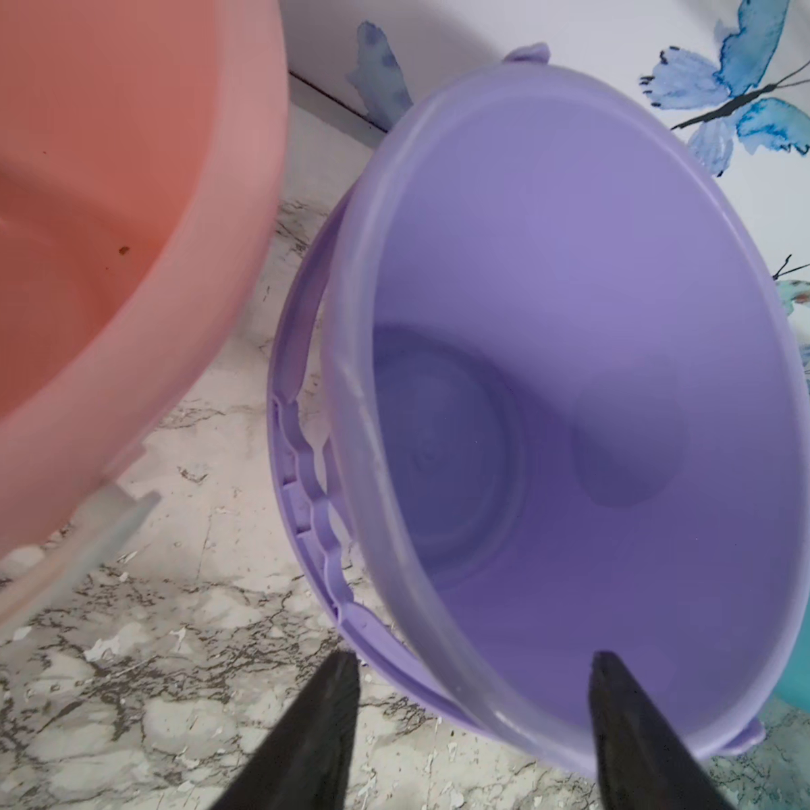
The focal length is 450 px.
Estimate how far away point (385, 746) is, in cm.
25.1
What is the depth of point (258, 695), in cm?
22.6
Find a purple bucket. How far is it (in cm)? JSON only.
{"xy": [571, 453], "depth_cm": 27.7}
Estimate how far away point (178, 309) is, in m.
0.078
